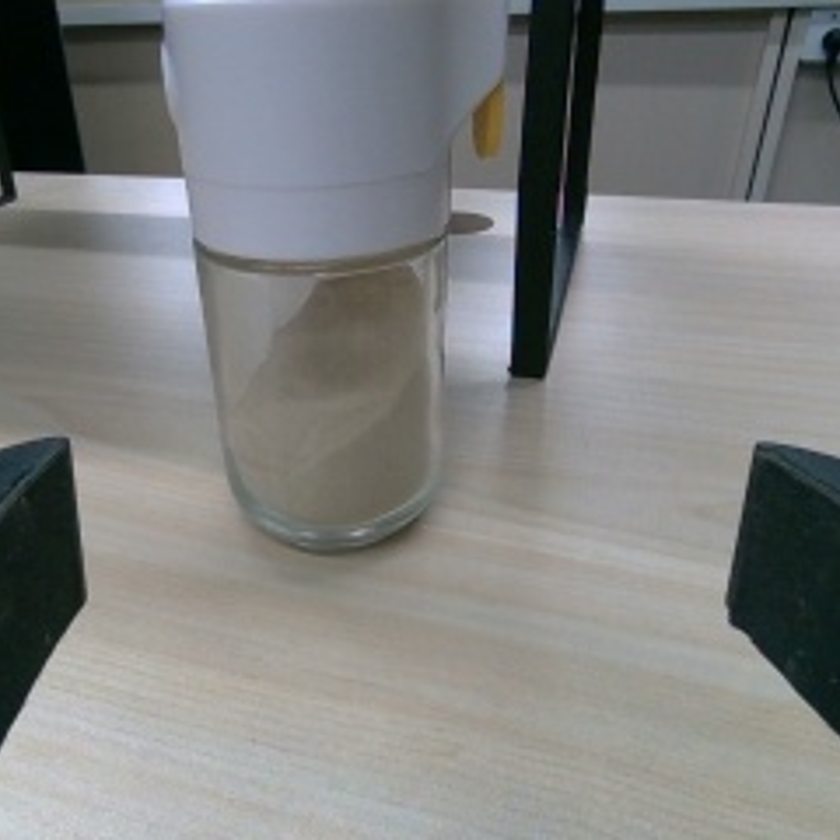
Question: What's the grasp width for the small jar at 323,327?
Answer: The small jar at 323,327: about 6.8 centimetres.

Question: The small jar at 323,327 — depth?
Answer: 20.6 centimetres from the camera.

